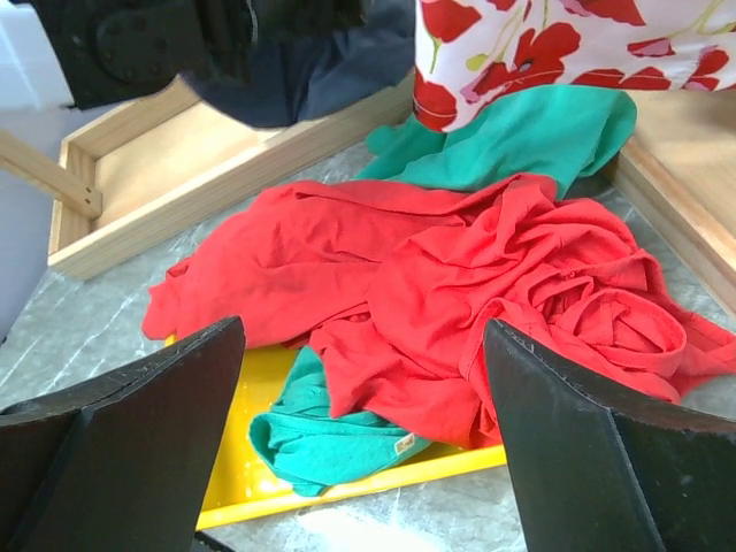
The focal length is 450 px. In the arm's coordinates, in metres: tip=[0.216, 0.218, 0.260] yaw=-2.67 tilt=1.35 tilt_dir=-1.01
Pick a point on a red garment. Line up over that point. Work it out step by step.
Red garment: pixel (392, 273)
Where the gripper would land: (476, 418)
Error right in the picture: about -0.053 m
Error up in the picture: about 0.112 m
Picture right, in the arm's axes = (cos(yaw), sin(yaw)) = (cos(-2.67), sin(-2.67)) = (-0.891, -0.454)
Picture up, in the arm's axes = (-sin(yaw), cos(yaw)) = (0.454, -0.891)
Move = error right * picture right + error up * picture up = -0.053 * (-0.891, -0.454) + 0.112 * (0.454, -0.891) = (0.098, -0.076) m
New position = tip + move = (0.216, 0.218) + (0.098, -0.076) = (0.314, 0.142) m
Distance to move = sqrt(0.098^2 + (-0.076)^2) = 0.124 m
Lined up before moving (within 0.02 m)? 0.124 >= 0.02, so no
